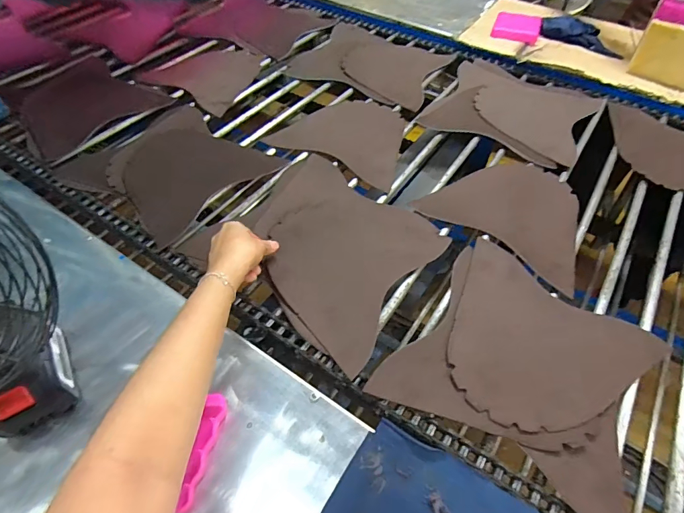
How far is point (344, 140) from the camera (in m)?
0.769
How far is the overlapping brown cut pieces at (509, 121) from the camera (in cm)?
82.6
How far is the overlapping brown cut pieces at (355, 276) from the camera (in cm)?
59.0
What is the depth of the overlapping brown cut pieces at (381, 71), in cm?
93.5
